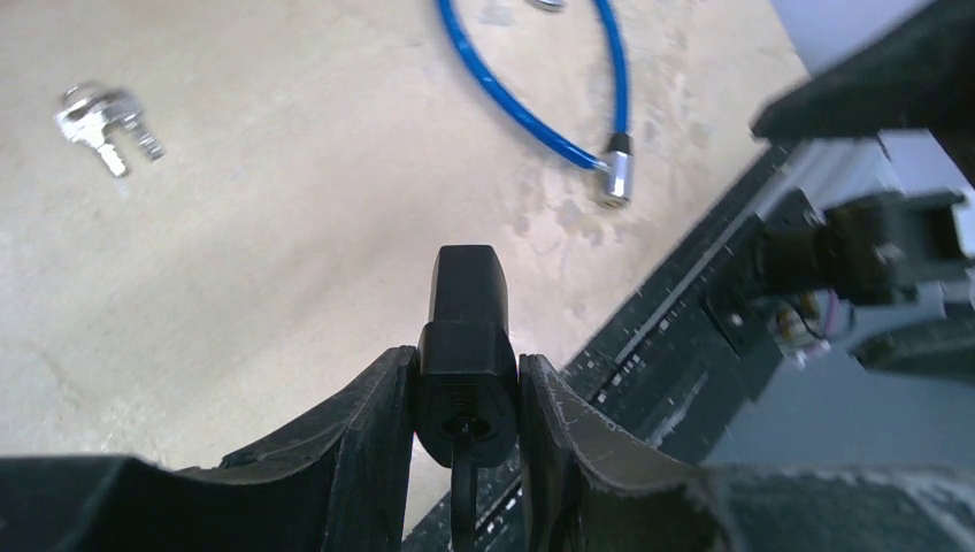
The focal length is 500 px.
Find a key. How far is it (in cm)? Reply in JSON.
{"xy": [120, 102], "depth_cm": 26.9}
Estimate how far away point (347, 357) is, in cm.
30.7
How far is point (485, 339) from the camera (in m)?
0.125
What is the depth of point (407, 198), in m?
0.337
